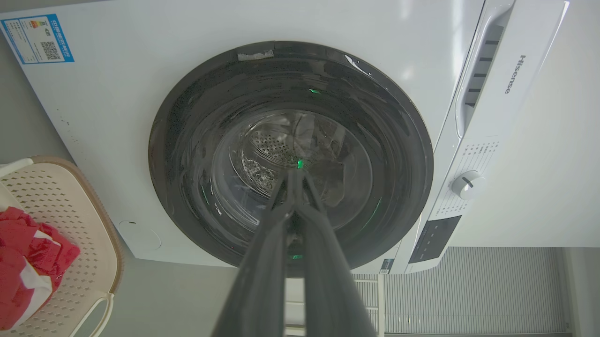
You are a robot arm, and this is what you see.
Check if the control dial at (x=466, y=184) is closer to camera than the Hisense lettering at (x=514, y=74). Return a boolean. false
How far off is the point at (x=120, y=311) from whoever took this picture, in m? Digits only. 0.595
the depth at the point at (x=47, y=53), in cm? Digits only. 36.0
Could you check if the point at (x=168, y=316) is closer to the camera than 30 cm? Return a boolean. false
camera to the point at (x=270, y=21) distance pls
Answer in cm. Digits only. 31.0
